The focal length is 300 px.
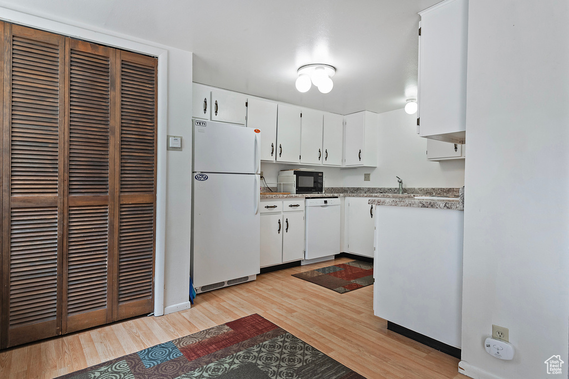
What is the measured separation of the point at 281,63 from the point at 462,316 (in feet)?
7.96

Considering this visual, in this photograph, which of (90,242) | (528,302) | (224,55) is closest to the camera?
(528,302)

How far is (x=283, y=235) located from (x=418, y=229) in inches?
78.9

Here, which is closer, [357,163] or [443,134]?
[443,134]

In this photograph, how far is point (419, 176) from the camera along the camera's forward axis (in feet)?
13.7

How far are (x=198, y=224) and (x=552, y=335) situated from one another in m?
2.55

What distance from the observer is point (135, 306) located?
240 centimetres

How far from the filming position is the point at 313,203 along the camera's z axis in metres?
4.03

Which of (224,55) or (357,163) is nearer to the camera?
(224,55)

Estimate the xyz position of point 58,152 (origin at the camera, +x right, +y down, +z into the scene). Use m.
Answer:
(-1.56, -0.25, 2.09)

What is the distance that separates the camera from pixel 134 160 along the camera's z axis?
239 cm

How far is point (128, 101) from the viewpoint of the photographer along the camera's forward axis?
2355 millimetres

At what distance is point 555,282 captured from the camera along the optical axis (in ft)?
4.58

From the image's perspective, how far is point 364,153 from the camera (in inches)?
180

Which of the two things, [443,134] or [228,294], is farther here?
[228,294]

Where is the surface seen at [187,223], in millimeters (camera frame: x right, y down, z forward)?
(-843, 300, 2633)

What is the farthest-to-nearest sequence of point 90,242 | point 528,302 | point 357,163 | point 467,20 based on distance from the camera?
1. point 357,163
2. point 90,242
3. point 467,20
4. point 528,302

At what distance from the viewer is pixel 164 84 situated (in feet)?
8.14

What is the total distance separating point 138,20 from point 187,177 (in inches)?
47.3

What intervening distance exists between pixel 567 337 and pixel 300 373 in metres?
1.29

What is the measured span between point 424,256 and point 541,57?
4.00ft

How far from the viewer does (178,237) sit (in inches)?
102

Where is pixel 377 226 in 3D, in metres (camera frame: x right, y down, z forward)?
(0.69, 0.27, 2.26)
